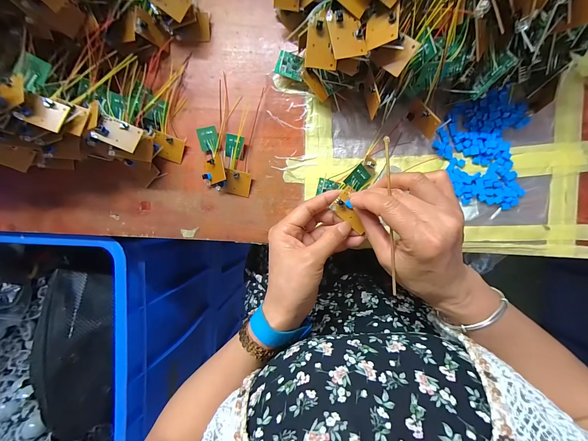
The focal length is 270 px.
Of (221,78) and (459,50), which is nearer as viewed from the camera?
(459,50)

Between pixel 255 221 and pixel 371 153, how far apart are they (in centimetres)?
16.9

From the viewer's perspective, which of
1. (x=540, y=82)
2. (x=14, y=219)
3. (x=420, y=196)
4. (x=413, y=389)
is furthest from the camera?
(x=14, y=219)

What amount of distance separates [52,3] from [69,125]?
11.7cm

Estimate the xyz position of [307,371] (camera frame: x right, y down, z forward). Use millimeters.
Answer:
(10, 121, 216)

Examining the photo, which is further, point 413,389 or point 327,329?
point 327,329

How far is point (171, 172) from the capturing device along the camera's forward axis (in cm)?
36.2

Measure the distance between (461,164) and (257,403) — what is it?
32.5 cm

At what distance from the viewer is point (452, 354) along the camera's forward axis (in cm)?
21.9

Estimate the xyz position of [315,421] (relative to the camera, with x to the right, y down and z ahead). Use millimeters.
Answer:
(15, 136, 181)

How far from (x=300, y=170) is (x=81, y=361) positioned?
1.524 feet

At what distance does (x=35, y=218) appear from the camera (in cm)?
39.5

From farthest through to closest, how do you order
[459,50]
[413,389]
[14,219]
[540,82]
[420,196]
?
[14,219]
[540,82]
[459,50]
[420,196]
[413,389]

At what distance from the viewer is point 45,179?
0.379 metres

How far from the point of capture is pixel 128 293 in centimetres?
40.9

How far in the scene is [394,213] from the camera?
211 mm

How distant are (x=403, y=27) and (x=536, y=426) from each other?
32.1 cm

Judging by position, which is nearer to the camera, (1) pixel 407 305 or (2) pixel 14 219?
(1) pixel 407 305

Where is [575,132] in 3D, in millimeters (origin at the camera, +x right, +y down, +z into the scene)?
(319, -100, 305)

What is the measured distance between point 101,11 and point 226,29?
142mm

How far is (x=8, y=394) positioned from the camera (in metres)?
0.511

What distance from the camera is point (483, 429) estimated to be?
17.1cm

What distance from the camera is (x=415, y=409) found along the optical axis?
0.184m
